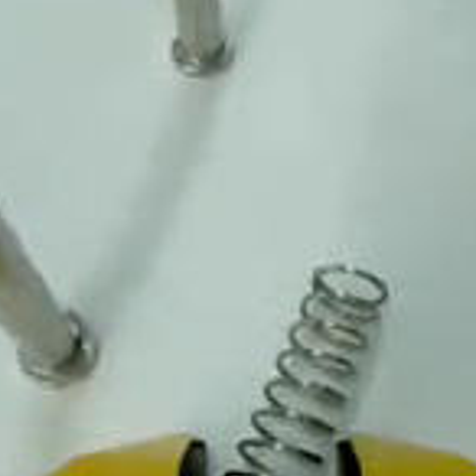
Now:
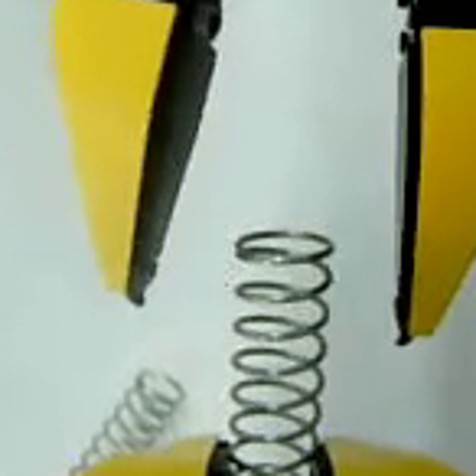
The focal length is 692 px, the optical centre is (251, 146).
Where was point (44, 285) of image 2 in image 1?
out of view
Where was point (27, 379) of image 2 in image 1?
[406, 43]
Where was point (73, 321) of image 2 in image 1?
out of view
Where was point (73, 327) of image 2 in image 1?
out of view
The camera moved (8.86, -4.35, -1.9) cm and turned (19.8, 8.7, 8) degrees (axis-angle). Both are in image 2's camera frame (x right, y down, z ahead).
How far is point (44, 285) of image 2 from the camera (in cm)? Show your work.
In image 1: out of view, so can't triangulate
Estimated depth ~ 25.0 cm
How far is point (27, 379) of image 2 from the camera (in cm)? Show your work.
In image 1: (406, 43)
Lens distortion: too large to triangulate
Estimated depth ~ 21.2 cm
